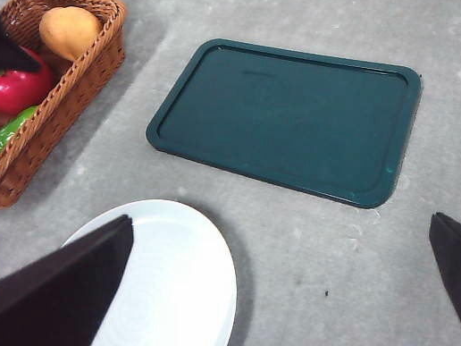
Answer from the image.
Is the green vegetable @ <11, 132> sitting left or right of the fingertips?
left
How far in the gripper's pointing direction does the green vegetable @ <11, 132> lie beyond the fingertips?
30.1 cm
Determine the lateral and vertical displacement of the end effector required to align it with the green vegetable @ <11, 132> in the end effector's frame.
left 29.0 cm, then down 8.8 cm
